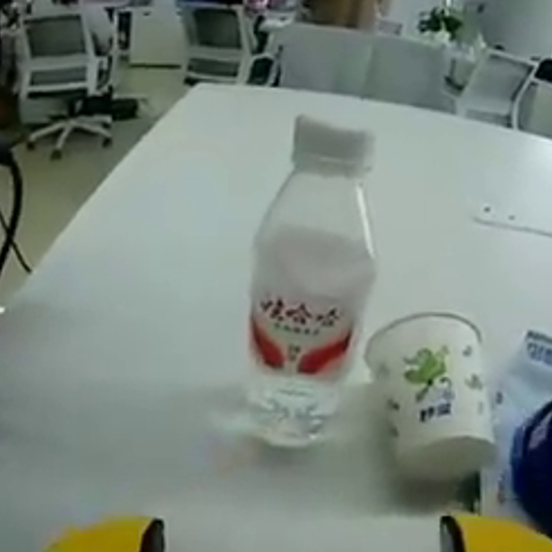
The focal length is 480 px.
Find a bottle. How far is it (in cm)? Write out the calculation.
Location: (313, 283)
Edges: (252, 279), (371, 286)
Size in the image = √((371 - 252)² + (286 - 279)²) = 119 px
Physical size ≈ 4.9 cm
Depth = focal length · physical size / size in the image = 480 · 4.9 / 119 = 19.8 cm
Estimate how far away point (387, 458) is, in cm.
25.9
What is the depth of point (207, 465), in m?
0.24
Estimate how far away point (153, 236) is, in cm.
41.6
